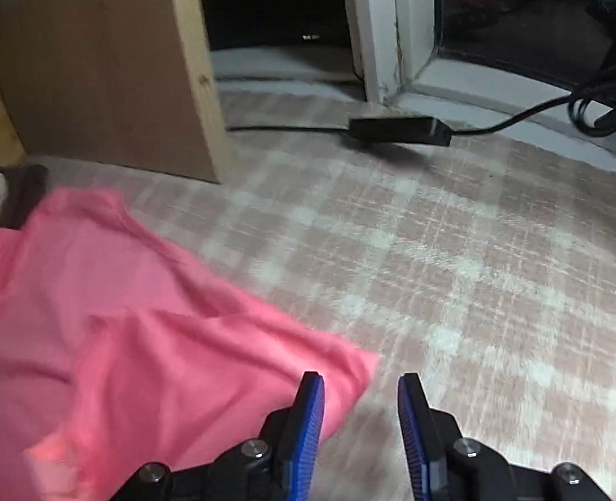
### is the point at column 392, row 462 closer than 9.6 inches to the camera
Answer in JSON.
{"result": true}

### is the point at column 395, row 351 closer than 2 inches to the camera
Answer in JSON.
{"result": false}

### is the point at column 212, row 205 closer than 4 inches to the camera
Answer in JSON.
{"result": false}

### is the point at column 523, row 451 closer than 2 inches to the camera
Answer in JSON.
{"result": false}

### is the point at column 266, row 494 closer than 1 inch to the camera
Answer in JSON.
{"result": false}

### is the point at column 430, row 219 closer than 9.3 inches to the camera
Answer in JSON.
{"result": true}

